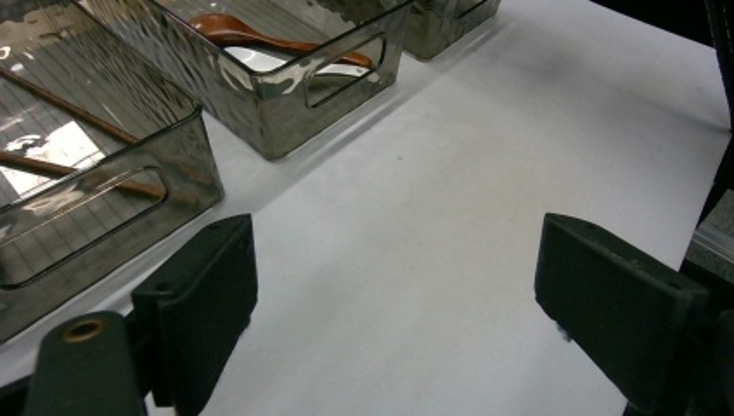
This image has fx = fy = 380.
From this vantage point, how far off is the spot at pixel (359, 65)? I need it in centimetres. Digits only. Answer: 33.6
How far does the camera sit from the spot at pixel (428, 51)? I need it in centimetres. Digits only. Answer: 36.2
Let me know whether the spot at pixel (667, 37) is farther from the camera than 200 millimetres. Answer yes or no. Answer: yes
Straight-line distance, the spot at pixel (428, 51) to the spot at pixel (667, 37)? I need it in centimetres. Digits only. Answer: 31.9
